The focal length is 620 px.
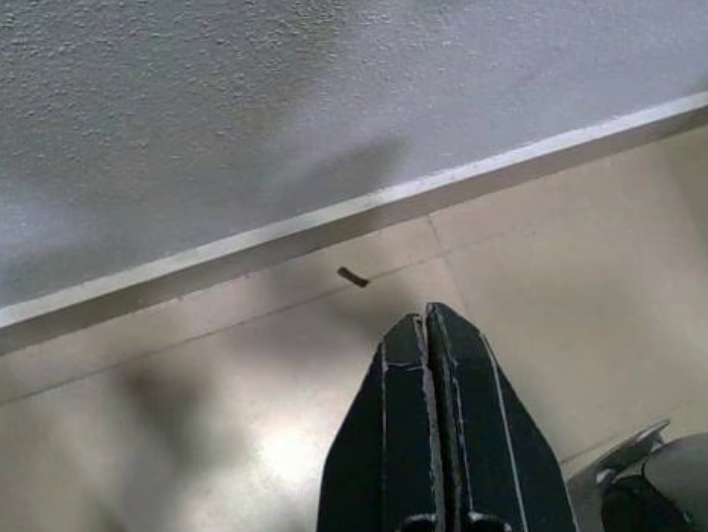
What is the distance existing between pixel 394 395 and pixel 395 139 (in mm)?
465

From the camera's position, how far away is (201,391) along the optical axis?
0.68 meters

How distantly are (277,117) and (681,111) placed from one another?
627 mm

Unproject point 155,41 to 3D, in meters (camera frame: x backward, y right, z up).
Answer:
(-0.289, -0.095, 0.107)

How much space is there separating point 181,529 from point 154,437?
0.10m

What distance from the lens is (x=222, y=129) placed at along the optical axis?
0.39 meters

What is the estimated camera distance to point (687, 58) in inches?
24.94

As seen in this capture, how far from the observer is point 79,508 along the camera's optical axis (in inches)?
24.57

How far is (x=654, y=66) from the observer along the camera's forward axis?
61.0cm

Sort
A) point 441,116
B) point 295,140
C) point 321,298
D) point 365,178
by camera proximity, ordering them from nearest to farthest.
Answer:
point 295,140, point 441,116, point 365,178, point 321,298

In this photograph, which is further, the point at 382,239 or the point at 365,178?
the point at 382,239

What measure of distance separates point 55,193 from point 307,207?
0.905ft

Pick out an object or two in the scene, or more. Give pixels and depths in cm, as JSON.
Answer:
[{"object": "pale baseboard", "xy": [310, 225], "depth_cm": 64.7}]

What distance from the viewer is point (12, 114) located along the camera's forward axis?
29.6 cm

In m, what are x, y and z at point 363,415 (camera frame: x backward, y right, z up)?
(-0.081, 0.001, -0.020)

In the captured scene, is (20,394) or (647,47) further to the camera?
(20,394)

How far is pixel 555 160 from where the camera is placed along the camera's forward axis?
0.79 meters

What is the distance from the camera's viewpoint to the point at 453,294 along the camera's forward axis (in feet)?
2.52
